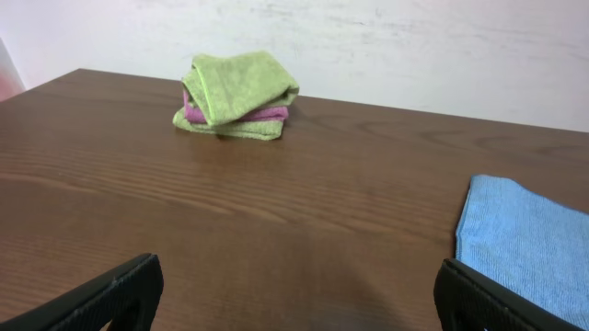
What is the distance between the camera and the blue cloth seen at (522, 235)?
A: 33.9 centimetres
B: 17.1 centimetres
A: 33.9 centimetres
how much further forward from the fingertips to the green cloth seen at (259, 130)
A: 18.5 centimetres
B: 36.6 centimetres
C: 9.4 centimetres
B: 36.6 centimetres
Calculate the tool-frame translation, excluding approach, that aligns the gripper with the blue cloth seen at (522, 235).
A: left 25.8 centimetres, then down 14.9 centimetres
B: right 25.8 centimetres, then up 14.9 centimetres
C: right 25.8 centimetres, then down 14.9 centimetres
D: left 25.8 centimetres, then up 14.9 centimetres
C: right 25.8 centimetres, then down 14.9 centimetres
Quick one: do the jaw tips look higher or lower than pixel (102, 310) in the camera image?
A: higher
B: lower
A: higher
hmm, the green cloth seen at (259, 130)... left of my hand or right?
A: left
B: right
A: left
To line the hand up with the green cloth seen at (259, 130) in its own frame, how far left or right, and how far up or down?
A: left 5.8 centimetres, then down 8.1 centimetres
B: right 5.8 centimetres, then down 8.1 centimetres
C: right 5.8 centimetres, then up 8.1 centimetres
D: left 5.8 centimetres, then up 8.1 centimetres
A: left 5.8 centimetres, then down 8.1 centimetres
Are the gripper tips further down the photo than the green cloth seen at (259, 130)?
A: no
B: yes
B: yes
